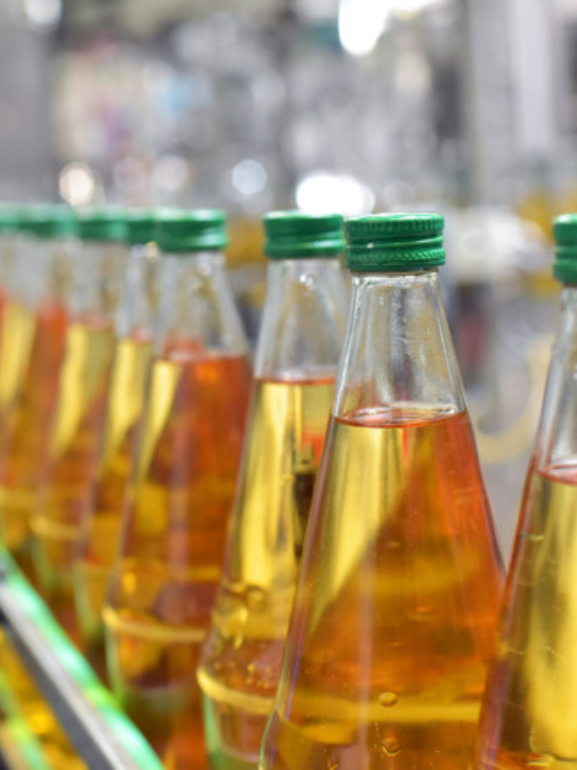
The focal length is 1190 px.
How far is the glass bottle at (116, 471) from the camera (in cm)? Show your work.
Opposite edges: (151, 211), (84, 646)
Real size ≈ 27.2 cm
Size in the image = √((151 − 84)² + (646 − 211)²) = 440 px
Depth = focal length × real size ÷ size in the image = 1190 × 27.2 ÷ 440 = 73.6 cm
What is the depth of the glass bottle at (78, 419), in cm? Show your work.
Opposite edges: (105, 208), (48, 605)
Real size ≈ 29.0 cm
Size in the image = √((105 − 48)² + (605 − 208)²) = 401 px
Depth = focal length × real size ÷ size in the image = 1190 × 29.0 ÷ 401 = 86.1 cm
